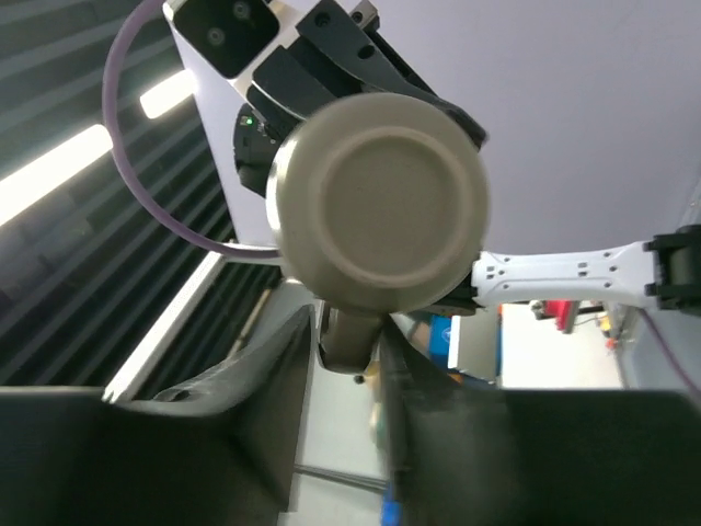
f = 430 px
* **depth of point (211, 346):** 452 cm.
* **range delta point (24, 61) minus point (308, 32):** 230 cm.
* **distance camera to point (645, 224):** 73 cm.
* **nearer the camera, point (282, 300) or point (36, 78):** Point (36, 78).
* **point (68, 31) depth from viewpoint:** 272 cm.
